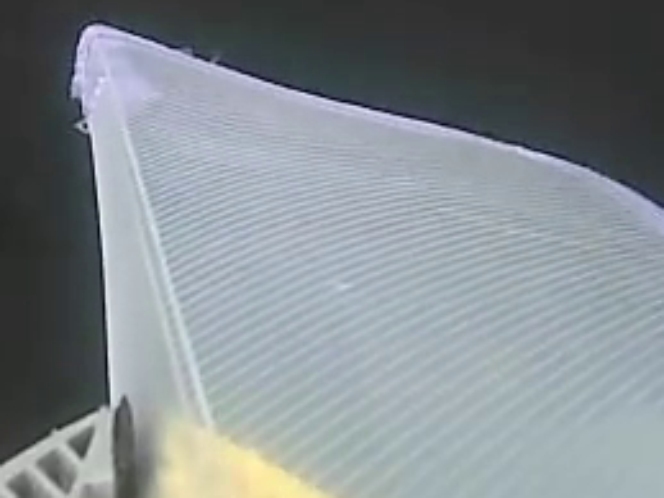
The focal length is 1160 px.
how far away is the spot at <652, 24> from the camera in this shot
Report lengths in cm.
Its depth is about 37 cm.
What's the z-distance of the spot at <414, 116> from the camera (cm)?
The spot at <414, 116> sits about 34 cm away.
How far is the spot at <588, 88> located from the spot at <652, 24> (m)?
Close to 0.03 m.
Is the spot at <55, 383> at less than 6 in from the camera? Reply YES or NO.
NO
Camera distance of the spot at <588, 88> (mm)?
It's roughly 361 mm from the lens.
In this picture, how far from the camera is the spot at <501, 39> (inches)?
About 14 in from the camera.
